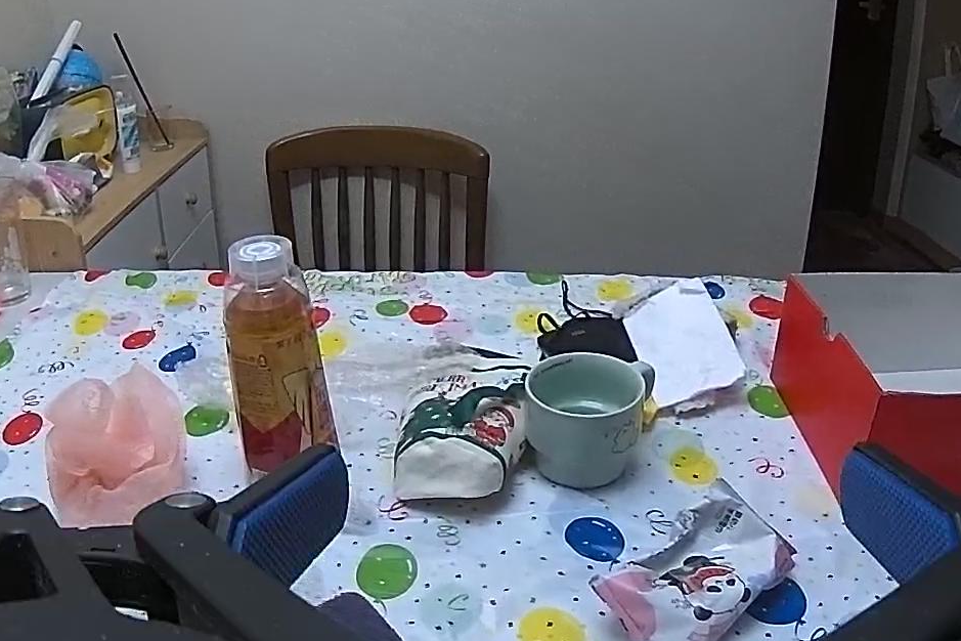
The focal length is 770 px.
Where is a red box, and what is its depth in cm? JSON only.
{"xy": [958, 373], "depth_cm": 73.0}
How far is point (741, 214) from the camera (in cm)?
165.8
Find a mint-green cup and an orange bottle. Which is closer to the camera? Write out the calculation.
Mint-green cup: at (594, 437), depth: about 52.3 cm
Orange bottle: at (275, 369), depth: about 47.5 cm
Depths: 47.5 < 52.3
Closer to the camera: orange bottle
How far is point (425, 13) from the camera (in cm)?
138.4
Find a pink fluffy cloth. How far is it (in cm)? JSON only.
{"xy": [117, 442], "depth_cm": 44.5}
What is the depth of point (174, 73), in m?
1.32
